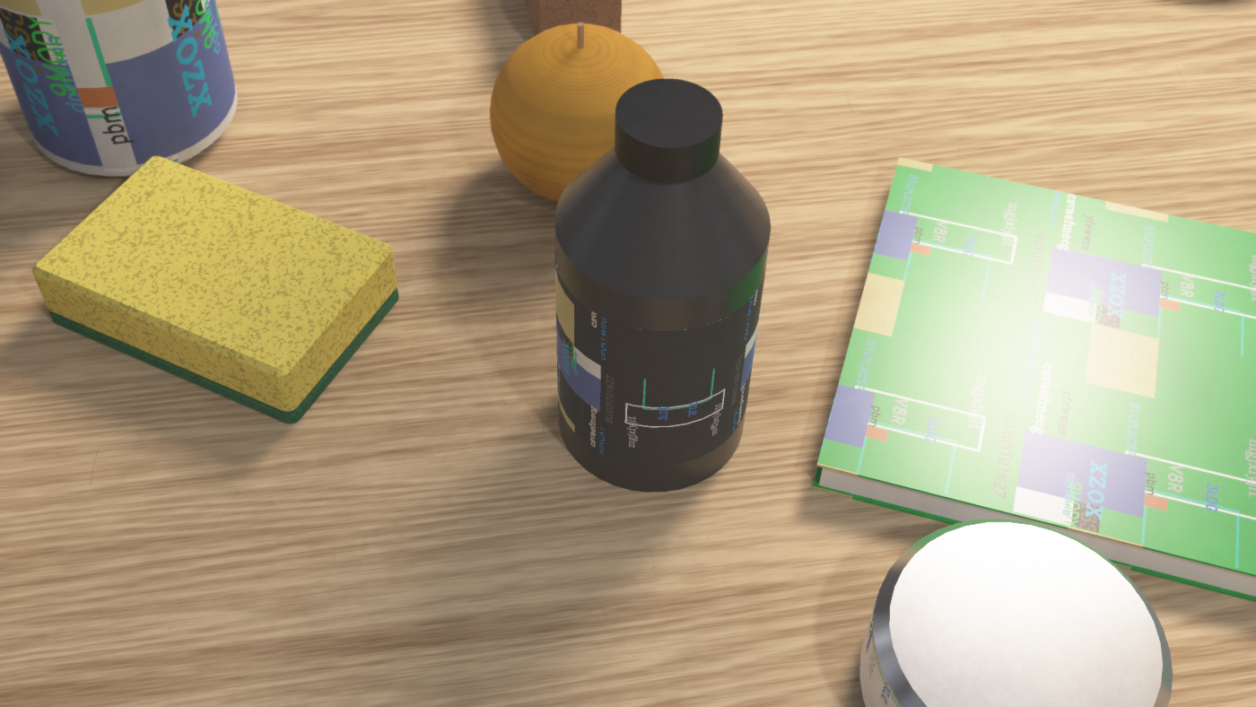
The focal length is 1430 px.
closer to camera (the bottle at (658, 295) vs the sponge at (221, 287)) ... bottle
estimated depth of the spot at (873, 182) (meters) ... 0.582
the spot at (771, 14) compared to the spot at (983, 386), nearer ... spot at (983, 386)
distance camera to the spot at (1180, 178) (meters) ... 0.588
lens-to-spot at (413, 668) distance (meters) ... 0.434
